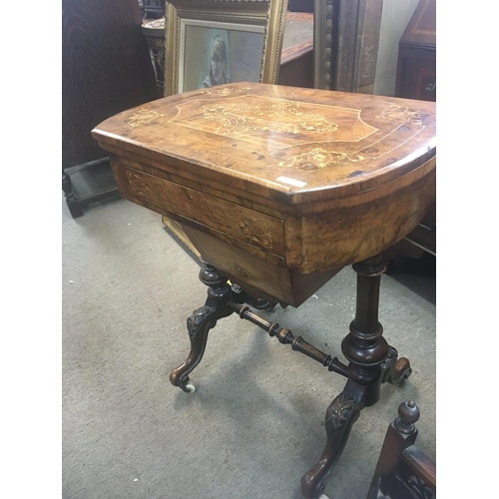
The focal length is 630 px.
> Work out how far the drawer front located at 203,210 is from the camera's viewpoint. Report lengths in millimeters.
Approximately 1214 mm.
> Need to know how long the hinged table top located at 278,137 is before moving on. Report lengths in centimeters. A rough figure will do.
Roughly 66 cm.
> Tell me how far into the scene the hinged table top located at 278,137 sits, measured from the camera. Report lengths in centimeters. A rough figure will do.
Estimated at 122 cm.
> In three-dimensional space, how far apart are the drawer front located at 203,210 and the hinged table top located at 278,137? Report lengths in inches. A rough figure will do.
Somewhere around 8 in.
